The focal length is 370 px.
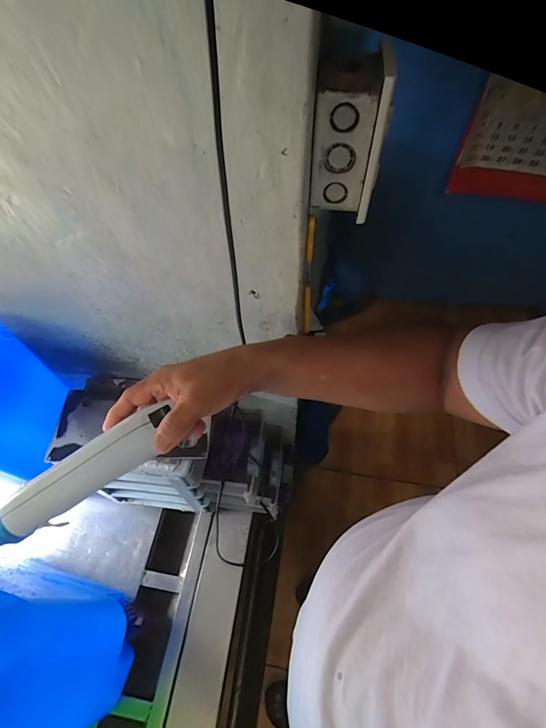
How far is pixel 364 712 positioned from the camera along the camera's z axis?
0.835ft

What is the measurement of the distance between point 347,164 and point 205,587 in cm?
73.9

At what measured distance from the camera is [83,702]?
0.462 metres

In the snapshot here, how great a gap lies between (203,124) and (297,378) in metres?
0.227

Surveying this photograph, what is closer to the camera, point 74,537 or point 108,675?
point 108,675

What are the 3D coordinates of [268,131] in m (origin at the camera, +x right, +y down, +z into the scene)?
(-0.003, -0.165, 0.263)

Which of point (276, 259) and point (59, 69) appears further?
point (276, 259)

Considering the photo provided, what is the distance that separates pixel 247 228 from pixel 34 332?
377 millimetres

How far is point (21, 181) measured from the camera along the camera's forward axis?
0.326 meters

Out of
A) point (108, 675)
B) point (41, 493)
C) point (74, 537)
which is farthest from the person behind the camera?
point (74, 537)

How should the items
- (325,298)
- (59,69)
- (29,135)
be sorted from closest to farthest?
(59,69), (29,135), (325,298)

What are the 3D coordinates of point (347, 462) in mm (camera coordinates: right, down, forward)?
(263, 351, 1313)

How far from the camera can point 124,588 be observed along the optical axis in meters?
0.650

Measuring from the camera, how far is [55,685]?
1.363 ft

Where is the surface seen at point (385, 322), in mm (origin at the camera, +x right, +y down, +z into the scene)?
(509, -186, 1671)

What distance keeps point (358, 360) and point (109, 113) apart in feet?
0.947

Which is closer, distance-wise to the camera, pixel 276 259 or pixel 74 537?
pixel 276 259

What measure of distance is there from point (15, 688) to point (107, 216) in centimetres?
46.3

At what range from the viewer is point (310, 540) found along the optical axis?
3.806 feet

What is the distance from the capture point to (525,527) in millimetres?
210

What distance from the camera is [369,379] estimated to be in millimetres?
369

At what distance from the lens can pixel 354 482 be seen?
1.213 meters

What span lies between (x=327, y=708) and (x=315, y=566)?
930 mm
